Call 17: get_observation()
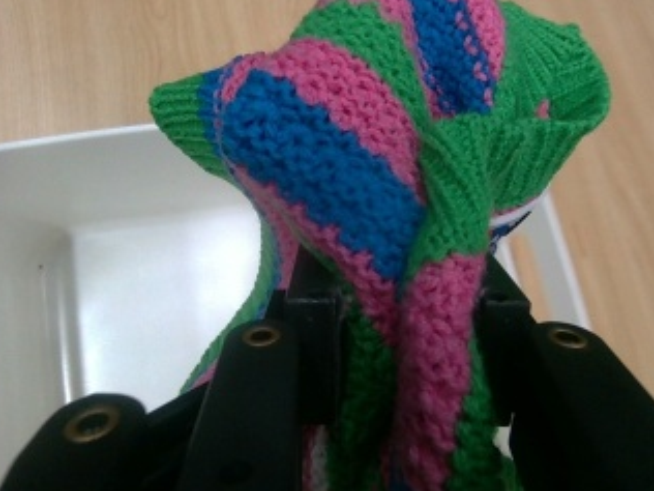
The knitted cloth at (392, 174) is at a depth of 77 mm.
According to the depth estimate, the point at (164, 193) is 270 mm from the camera.
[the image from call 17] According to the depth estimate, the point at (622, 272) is 360 mm from the camera.
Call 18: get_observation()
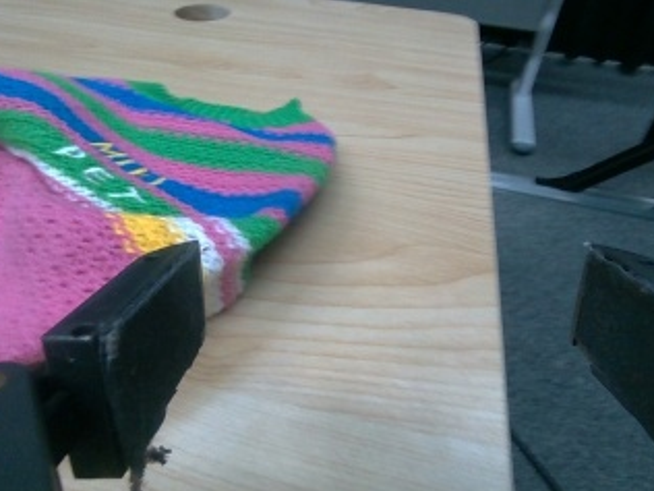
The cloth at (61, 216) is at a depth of 149 mm.
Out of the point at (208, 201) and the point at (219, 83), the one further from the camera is the point at (219, 83).
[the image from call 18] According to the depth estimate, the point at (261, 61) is 348 mm from the camera.
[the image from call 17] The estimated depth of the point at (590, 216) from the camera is 367 mm.
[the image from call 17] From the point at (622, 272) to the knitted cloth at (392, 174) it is 367 mm.
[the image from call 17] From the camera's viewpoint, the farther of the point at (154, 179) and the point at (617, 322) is the point at (617, 322).
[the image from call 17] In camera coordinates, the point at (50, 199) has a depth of 242 mm.
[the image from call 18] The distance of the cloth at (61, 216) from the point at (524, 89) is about 1548 mm.
